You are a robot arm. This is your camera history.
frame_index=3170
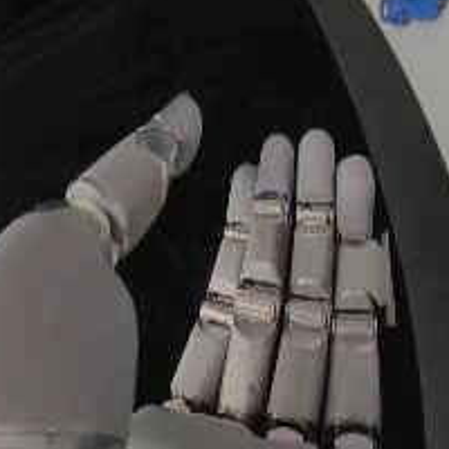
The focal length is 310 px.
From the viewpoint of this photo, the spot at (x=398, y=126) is 267 mm away.
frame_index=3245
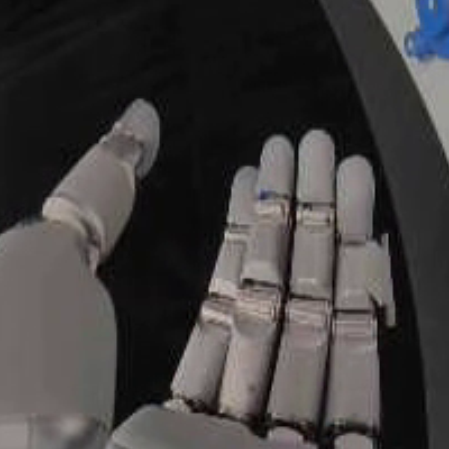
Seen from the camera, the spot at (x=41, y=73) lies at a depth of 1004 mm.
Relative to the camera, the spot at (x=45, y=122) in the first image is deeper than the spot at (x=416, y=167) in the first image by 620 mm.
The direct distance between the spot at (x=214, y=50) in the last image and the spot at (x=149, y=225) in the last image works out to 453 mm.
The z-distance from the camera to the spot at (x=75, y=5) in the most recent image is 1102 mm.
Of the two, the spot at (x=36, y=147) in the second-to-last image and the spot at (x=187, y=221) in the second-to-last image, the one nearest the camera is the spot at (x=187, y=221) in the second-to-last image.
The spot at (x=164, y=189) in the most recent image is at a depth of 728 mm.
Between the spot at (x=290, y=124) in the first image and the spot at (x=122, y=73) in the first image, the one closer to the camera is the spot at (x=290, y=124) in the first image.
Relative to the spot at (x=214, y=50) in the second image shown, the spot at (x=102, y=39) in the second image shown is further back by 137 mm.
